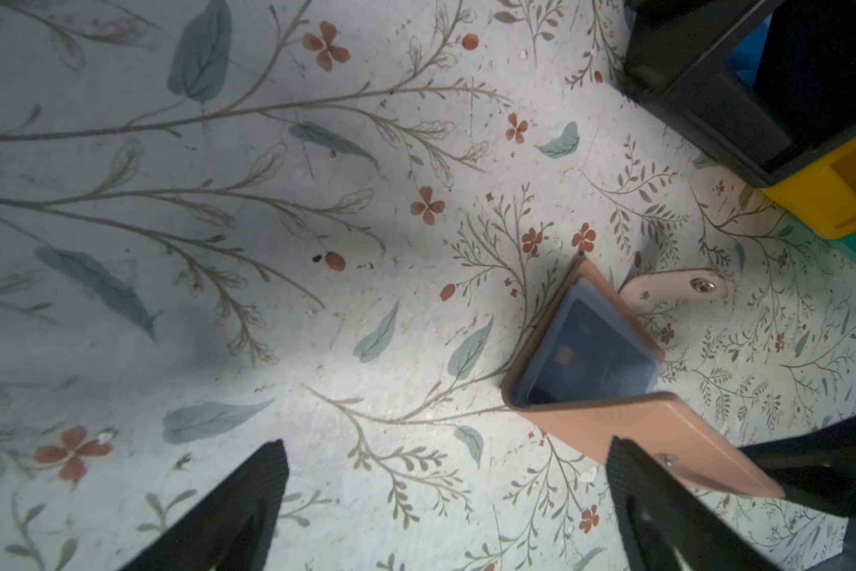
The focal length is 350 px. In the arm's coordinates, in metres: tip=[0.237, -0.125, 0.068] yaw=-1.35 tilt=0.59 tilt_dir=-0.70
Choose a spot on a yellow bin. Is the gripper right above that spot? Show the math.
Yellow bin: at (843, 204)
Spot straight below the gripper: (384, 379)
Offset right in the picture ≈ 0.305 m
Offset up in the picture ≈ 0.069 m
Picture right, in the arm's axes = (cos(yaw), sin(yaw)) = (cos(-1.35), sin(-1.35)) = (0.219, -0.976)
Picture up, in the arm's axes = (-sin(yaw), cos(yaw)) = (0.976, 0.219)
Move = offset right × picture right + offset up × picture up = 0.305 × (0.219, -0.976) + 0.069 × (0.976, 0.219) = (0.134, -0.283) m
New position = tip + move = (0.237, -0.125) + (0.134, -0.283) = (0.371, -0.408) m
Length of the move = √(0.134² + (-0.283)²) = 0.313 m
Lined up (within 0.02 m)? 0.313 ≥ 0.02, so no
